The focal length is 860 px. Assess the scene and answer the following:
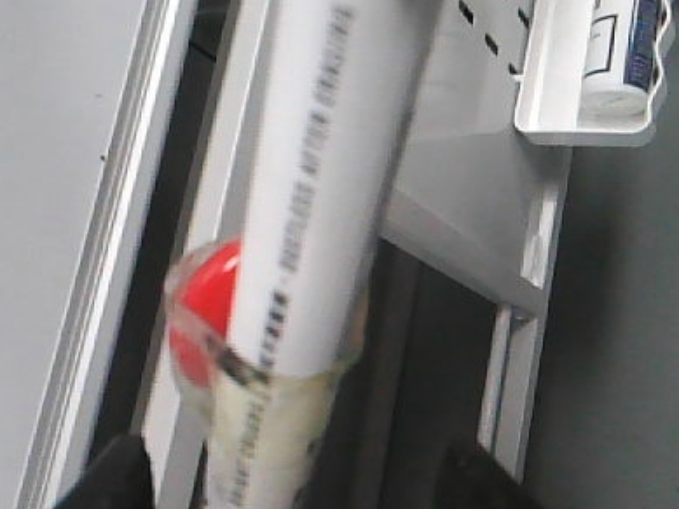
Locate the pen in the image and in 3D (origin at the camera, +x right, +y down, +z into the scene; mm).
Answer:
(320, 201), at (-2, -5, 87)

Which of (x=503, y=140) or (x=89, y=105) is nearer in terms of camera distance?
(x=89, y=105)

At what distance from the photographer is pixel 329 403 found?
0.353 feet

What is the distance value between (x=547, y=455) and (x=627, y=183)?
0.328 m

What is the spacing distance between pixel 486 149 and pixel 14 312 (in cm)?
36.7

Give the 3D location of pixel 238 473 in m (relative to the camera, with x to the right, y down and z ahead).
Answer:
(-0.013, 0.029, 0.113)

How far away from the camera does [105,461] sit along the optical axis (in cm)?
9.9

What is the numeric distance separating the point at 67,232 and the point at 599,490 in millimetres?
831

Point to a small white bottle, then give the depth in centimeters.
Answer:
(624, 20), 54.9 centimeters

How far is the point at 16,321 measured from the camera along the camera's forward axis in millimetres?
240

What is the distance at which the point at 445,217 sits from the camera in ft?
1.624

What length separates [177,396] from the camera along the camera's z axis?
29.8 centimetres

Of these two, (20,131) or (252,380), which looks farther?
(20,131)

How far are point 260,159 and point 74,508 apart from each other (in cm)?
4.1

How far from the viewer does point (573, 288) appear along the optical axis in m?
1.026

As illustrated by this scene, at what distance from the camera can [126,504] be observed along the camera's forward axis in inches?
3.74

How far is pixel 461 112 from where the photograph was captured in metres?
0.511

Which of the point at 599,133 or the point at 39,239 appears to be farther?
the point at 599,133

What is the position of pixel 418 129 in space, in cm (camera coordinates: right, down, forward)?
(4.2, -6.6, 46.0)
